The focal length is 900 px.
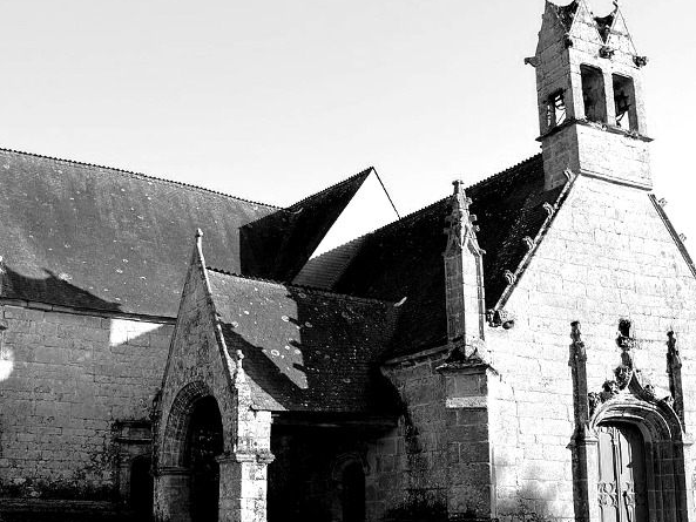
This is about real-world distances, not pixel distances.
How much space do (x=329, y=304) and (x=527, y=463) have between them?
594 cm

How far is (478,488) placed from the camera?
15059 millimetres

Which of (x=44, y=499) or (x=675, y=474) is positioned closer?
(x=675, y=474)

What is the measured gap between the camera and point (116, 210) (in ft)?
88.3

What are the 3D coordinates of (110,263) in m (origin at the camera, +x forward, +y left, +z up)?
(24.90, 6.55, -0.07)

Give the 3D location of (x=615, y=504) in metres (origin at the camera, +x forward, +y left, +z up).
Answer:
(17.14, -5.11, -4.66)

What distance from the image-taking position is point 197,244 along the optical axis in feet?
61.5

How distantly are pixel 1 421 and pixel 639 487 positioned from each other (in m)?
14.7

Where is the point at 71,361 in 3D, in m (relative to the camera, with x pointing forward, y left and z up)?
(22.90, 7.05, -2.57)

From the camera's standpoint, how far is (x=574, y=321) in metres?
17.3

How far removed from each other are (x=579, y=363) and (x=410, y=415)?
3.40m

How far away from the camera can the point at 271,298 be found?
1906 cm

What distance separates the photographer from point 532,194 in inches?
763

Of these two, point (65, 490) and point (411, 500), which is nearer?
point (411, 500)

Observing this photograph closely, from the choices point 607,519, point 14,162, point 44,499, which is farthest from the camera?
point 14,162

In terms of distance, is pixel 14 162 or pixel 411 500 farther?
pixel 14 162

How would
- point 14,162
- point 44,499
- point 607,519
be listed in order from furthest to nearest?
point 14,162
point 44,499
point 607,519

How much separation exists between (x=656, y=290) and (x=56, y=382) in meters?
14.5

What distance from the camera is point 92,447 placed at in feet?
74.6

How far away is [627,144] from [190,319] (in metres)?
10.0

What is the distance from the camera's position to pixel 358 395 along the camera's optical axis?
17755 mm

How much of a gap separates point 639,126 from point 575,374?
6.20 metres

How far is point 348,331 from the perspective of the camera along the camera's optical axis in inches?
755
